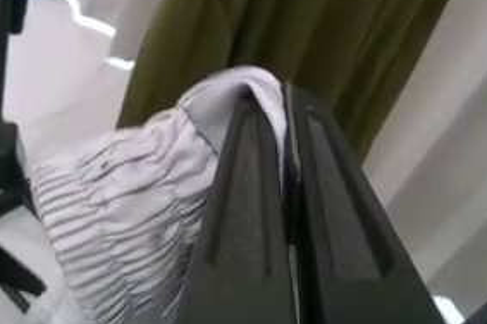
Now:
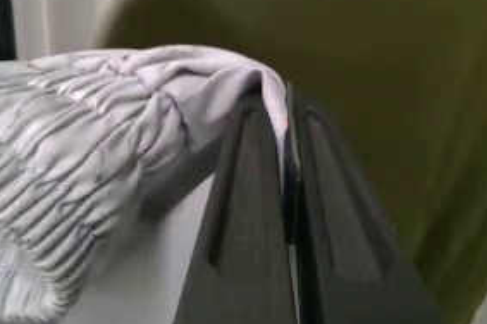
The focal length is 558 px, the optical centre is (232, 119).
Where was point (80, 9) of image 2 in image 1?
out of view
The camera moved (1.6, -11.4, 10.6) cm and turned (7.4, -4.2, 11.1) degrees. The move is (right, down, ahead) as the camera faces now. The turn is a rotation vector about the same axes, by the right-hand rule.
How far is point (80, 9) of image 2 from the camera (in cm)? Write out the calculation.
Same point in image 1: out of view, so can't triangulate
Depth: about 142.3 cm
